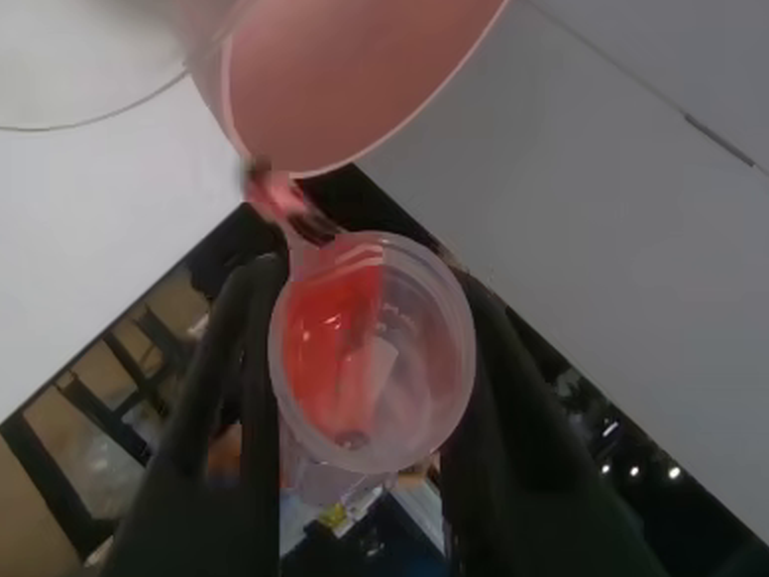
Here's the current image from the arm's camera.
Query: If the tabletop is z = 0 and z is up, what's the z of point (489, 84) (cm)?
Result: Approx. 1.9 centimeters
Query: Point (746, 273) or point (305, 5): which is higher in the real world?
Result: Point (746, 273)
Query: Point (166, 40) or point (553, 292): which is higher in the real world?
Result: Point (553, 292)
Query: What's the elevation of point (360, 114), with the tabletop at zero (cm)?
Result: Approx. 6.3 centimeters
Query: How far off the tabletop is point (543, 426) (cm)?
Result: Approx. 19.2 centimeters
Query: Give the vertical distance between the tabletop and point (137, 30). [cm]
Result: Approx. 0.0 centimeters
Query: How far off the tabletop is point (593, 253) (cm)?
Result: Approx. 15.7 centimeters
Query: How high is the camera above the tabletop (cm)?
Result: Approx. 18.6 centimeters
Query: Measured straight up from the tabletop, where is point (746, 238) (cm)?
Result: Approx. 21.7 centimeters
